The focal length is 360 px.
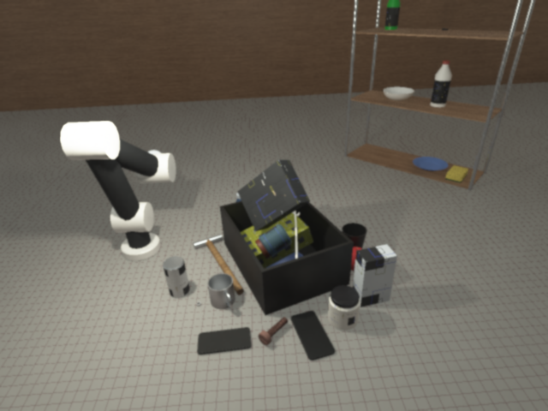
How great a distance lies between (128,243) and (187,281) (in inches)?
14.07

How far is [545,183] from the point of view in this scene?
172.2 cm

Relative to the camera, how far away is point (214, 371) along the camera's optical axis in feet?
3.075

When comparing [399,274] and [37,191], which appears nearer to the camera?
[399,274]

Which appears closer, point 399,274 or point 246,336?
point 246,336

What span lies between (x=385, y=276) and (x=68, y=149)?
963 millimetres

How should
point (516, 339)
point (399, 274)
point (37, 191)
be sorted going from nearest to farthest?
1. point (516, 339)
2. point (399, 274)
3. point (37, 191)

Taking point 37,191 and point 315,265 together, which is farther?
point 37,191

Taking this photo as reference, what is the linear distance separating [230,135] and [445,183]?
1368 millimetres

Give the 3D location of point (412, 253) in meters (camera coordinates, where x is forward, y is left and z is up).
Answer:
(1.317, -0.499, -0.172)

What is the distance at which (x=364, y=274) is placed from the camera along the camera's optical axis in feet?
3.399

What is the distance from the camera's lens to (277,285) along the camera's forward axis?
1053 mm

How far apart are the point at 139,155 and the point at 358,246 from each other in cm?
79.9

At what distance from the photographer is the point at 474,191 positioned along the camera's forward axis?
168.4 centimetres

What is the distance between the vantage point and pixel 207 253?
1363 millimetres

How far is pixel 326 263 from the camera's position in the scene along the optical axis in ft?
3.598

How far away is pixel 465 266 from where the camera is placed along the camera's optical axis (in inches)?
48.94

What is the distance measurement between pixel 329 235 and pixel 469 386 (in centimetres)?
55.7

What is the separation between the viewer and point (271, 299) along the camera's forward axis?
106.8 cm

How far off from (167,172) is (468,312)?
106.5 cm

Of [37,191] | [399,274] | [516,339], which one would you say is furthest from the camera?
[37,191]

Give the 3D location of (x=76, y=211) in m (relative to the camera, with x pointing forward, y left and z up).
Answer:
(1.668, 0.902, -0.025)

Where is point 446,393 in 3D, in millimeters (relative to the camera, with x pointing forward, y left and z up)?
(863, -408, -445)
